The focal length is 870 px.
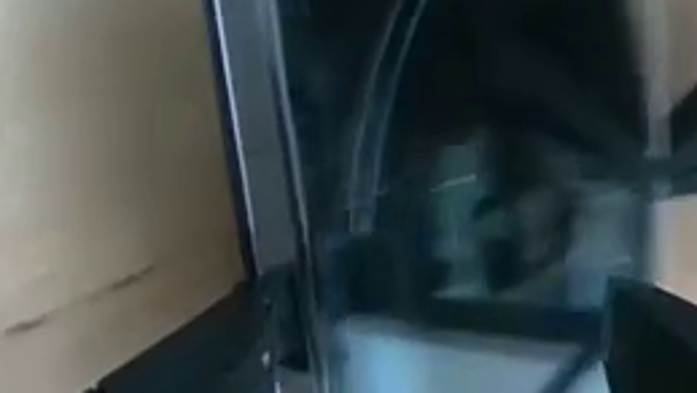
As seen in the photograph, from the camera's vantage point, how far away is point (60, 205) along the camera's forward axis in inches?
4.79

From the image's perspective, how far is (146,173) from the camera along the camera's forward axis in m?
0.13

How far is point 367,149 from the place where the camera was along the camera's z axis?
134mm

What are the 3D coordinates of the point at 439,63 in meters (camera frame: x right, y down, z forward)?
(0.015, -0.023, 0.147)

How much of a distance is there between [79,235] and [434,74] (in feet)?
0.20

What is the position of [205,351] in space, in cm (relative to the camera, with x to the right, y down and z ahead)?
(-1.4, 1.5, 8.4)

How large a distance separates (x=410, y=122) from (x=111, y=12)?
4.9 centimetres

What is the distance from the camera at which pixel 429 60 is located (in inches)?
5.67

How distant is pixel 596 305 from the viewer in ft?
0.63

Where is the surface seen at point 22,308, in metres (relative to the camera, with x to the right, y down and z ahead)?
(-0.045, 0.015, 0.119)

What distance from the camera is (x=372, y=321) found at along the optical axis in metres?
0.14

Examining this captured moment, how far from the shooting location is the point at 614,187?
19.5cm

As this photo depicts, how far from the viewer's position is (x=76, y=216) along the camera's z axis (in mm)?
124

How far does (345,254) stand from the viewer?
5.18 inches

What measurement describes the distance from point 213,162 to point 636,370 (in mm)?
75

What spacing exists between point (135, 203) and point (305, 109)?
30 millimetres
